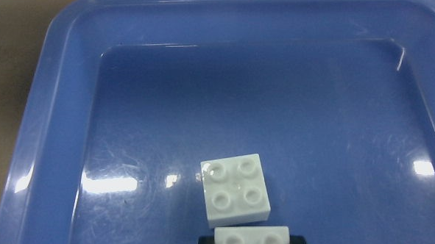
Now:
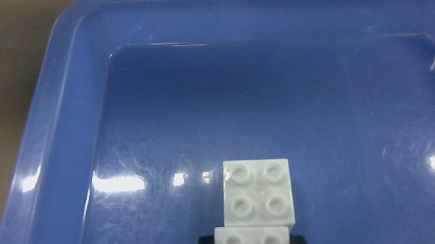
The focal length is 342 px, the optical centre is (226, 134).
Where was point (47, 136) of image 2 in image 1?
[43, 127]
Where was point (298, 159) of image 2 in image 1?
[272, 151]
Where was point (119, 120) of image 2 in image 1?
[109, 114]
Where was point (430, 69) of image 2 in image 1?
[396, 70]
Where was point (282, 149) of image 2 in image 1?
[258, 142]
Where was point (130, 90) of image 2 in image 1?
[120, 87]
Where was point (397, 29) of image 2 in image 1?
[365, 34]
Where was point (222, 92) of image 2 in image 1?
[205, 89]
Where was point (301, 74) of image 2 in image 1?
[277, 74]
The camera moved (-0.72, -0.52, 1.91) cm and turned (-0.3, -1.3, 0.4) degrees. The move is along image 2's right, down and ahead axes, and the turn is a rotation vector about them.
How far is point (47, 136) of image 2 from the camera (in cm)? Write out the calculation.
Match in image 1: (43, 127)
Lens distortion: small
With the camera's turn undone = (43, 127) rotated by (0.3, 1.3, -0.4) degrees = (53, 127)
Shift in y = 127 - 136 = -9 px, too small to triangulate
Depth by eye: about 16.6 cm
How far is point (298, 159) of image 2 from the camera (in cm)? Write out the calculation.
Match in image 1: (272, 151)
Lens distortion: small
With the camera's turn undone = (272, 151) rotated by (0.3, 1.3, -0.4) degrees = (280, 149)
Shift in x = 280 - 298 = -18 px
Pixels from centre = 280 - 226 = 54 px
Depth = (focal length * move right - pixels from centre * move ahead) / shift = (342 * (-0.72) - 54 * 1.91) / (-18) = (-246.24 - 103.14) / (-18) = -349.38 / (-18) = 19.4 cm
